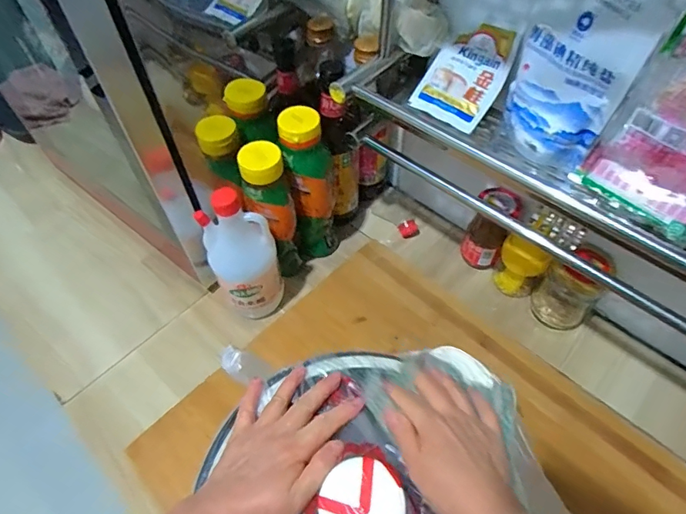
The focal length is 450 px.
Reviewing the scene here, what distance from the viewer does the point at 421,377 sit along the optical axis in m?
0.397

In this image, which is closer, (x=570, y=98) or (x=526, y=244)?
(x=570, y=98)

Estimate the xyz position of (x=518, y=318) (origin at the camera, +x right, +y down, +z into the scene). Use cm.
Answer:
(25.3, 8.9, 64.2)

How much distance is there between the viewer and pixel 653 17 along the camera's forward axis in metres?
0.336

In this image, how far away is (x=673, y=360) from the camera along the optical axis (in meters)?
0.605

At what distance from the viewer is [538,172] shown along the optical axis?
483 mm

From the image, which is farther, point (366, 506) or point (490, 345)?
point (490, 345)

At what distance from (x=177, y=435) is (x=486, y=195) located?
1.693 feet

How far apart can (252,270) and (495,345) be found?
0.339 m

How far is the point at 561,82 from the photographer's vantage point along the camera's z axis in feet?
1.370

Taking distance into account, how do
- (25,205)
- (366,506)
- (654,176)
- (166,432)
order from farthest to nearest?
(25,205)
(166,432)
(654,176)
(366,506)

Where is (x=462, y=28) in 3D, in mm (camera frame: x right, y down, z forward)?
(139, -266, 518)

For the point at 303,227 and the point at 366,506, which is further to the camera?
the point at 303,227

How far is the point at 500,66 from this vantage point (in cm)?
50.2

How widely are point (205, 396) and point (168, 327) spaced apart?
13.1 centimetres

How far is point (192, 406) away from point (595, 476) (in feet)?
1.580

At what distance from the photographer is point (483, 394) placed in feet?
1.367

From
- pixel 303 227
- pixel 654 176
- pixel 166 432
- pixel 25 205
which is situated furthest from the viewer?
pixel 25 205

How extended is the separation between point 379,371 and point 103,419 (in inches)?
17.18

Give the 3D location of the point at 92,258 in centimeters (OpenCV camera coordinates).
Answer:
(-38.0, 0.2, 67.7)

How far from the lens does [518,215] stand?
1.948 ft

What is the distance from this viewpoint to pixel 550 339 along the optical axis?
625 millimetres

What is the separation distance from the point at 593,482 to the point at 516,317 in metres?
0.223
